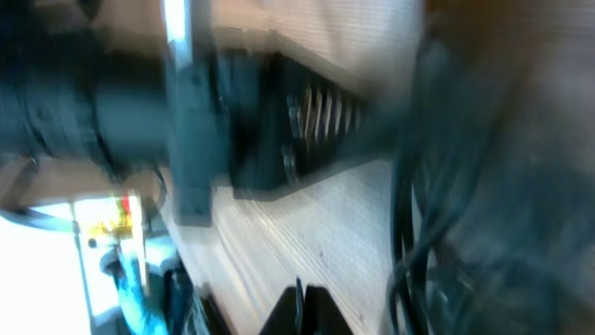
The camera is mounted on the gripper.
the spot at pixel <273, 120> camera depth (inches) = 5.2
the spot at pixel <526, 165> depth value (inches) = 5.1
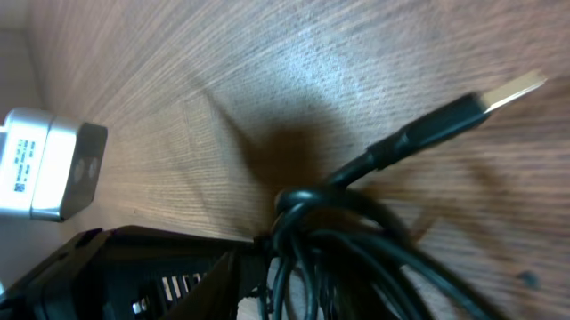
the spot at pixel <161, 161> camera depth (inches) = 10.1
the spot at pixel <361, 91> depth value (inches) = 4.5
